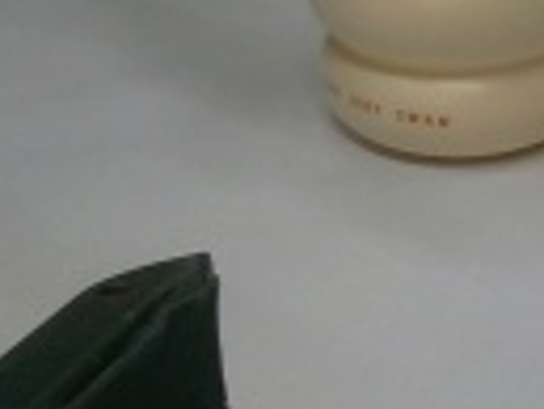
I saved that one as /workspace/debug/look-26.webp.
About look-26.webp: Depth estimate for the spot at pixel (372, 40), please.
28.9 centimetres from the camera.
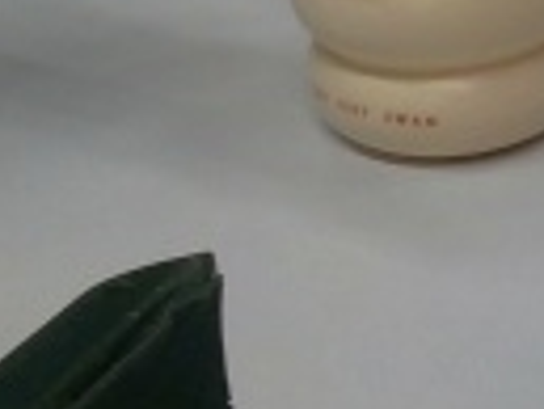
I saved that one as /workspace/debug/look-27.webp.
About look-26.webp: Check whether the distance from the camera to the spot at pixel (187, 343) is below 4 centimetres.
no
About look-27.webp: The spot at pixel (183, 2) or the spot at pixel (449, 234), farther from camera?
The spot at pixel (183, 2), I'd say.
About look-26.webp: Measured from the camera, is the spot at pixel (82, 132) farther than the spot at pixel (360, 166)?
yes
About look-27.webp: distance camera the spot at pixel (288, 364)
About 24.0 centimetres from the camera.
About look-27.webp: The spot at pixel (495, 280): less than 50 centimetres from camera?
yes
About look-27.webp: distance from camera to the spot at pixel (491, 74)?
Depth: 28.6 centimetres.
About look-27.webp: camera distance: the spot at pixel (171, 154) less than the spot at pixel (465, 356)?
no
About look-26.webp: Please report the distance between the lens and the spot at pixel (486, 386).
Estimated at 21.7 centimetres.
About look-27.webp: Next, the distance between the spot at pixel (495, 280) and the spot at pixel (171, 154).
My estimate is 14.1 centimetres.
